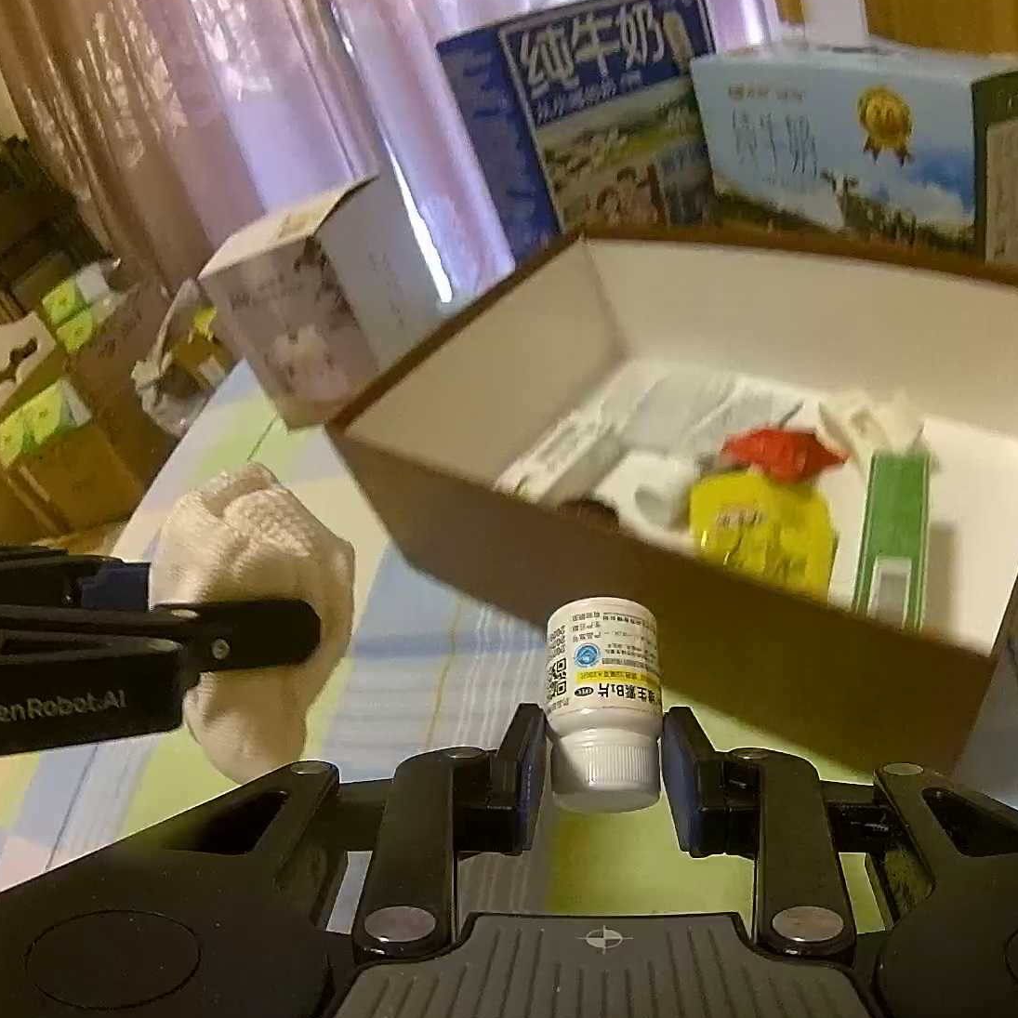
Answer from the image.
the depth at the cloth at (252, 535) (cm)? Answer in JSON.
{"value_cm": 17.6}
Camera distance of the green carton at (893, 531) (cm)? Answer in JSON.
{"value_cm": 28.8}
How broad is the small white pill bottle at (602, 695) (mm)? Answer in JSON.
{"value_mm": 24}
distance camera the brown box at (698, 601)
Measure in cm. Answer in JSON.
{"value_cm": 24.4}
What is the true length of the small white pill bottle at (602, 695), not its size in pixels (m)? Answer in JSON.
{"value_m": 0.045}
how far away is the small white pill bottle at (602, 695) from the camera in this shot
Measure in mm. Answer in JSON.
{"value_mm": 136}
